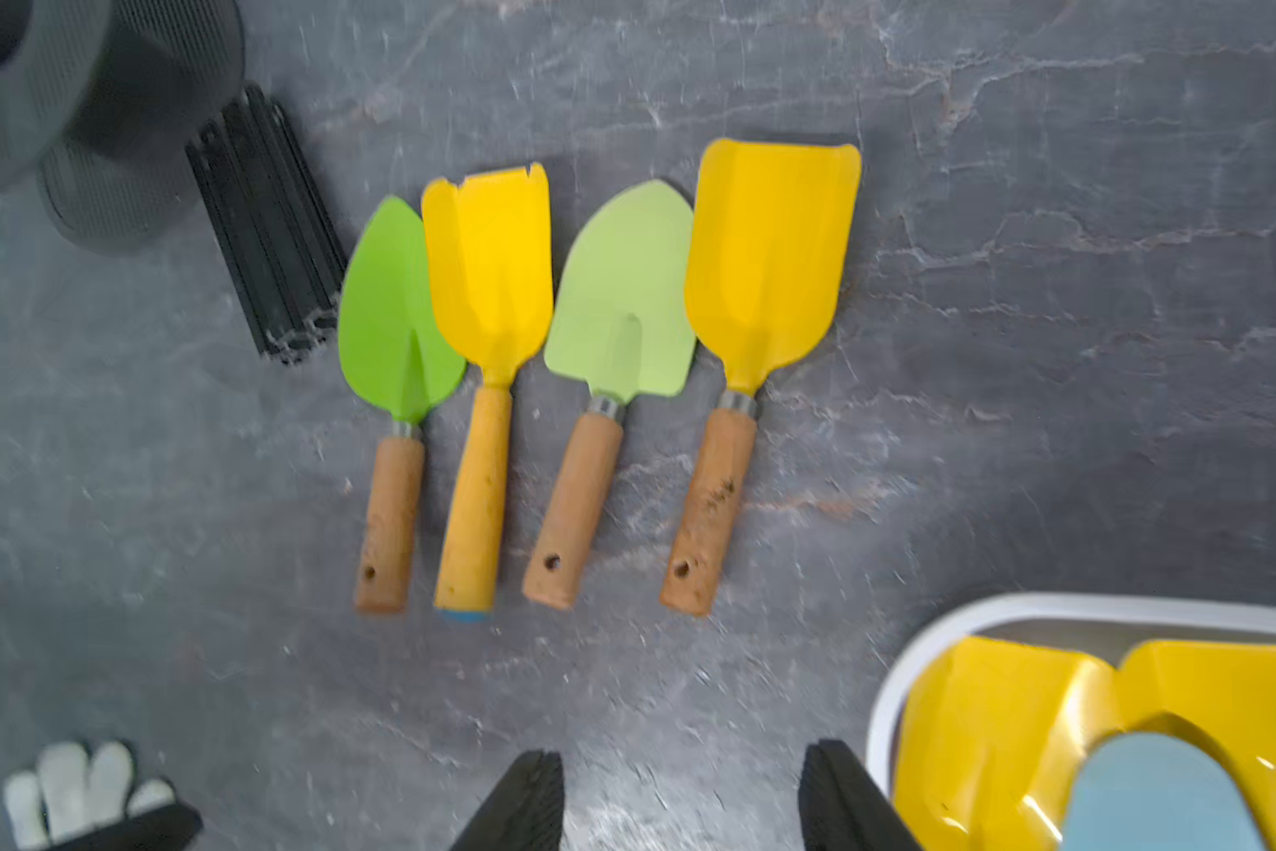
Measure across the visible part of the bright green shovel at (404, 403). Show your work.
True size: about 16.5 cm
Edges: (391, 197), (413, 531)
Size in pixels = sqrt((413 - 391)^2 + (531 - 197)^2) = 335 px
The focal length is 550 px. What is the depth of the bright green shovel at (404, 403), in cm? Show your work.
Distance = focal length * true size / size in pixels = 550 * 16.5 / 335 = 27.1 cm
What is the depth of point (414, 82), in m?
0.320
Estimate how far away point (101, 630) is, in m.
0.347
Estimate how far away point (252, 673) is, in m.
0.311
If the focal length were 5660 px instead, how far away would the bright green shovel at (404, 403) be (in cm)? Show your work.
Distance = focal length * true size / size in pixels = 5660 * 16.5 / 335 = 278.8 cm
